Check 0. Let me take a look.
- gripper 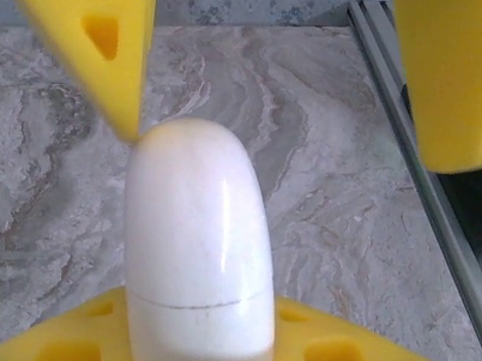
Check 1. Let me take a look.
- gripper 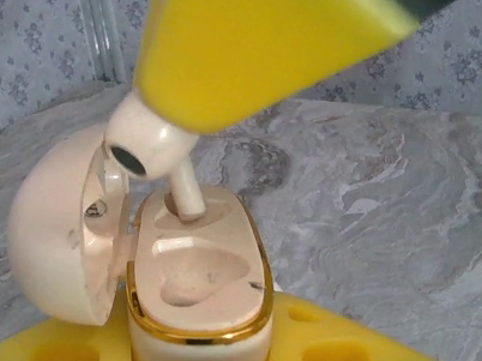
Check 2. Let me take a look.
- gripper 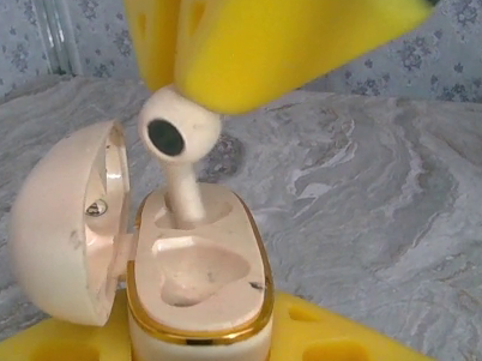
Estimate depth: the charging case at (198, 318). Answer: It's roughly 0.064 meters from the lens.
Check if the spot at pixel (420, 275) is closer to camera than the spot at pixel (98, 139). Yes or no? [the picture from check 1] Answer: no
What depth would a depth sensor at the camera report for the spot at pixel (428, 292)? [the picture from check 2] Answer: That's 0.358 meters.
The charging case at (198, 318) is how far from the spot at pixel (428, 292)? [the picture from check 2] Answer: Roughly 0.331 meters.
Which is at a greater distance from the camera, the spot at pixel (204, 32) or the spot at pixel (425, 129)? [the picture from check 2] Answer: The spot at pixel (425, 129) is farther.
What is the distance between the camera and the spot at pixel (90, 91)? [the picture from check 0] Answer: That's 0.064 meters.
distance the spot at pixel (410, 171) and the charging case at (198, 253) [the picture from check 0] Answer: 0.398 meters or so.
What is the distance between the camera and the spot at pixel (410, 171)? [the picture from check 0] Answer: Maybe 0.425 meters.
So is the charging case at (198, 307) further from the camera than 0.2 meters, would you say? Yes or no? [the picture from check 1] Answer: no
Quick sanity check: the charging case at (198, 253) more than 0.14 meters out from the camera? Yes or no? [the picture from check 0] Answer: no
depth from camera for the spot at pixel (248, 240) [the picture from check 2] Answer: 0.080 meters or so.
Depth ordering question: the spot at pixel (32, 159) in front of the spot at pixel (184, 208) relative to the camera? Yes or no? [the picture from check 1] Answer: no
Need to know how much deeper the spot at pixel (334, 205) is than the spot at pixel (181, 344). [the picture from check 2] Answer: 0.382 meters behind.
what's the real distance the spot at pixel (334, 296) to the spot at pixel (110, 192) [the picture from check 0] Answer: That's roughly 0.191 meters.
